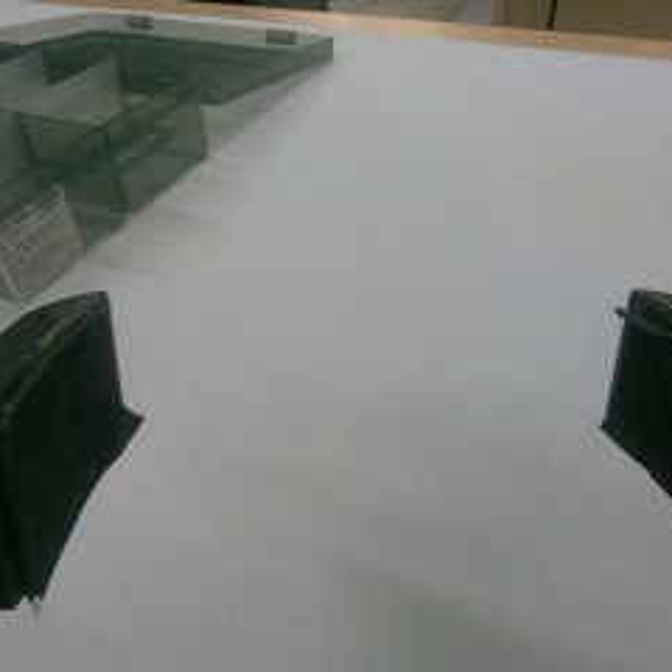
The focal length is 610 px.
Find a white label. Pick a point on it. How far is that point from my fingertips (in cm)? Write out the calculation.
Where the fingertips would meet: pixel (369, 371), depth: about 11.2 cm
White label: pixel (35, 245), depth: about 21.3 cm
Ahead = object depth - fingertip depth = 21.3 - 11.2 = 10.1 cm
Right of the fingertips: about -10.9 cm
Down from the fingertips: about -3.8 cm
Distance = sqrt(ahead^2 + right^2 + down^2) = sqrt(10.1^2 + (-10.9)^2 + (-3.8)^2) = 15.3 cm
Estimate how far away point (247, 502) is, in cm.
15.7
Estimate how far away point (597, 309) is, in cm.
20.2
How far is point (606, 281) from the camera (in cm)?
21.2
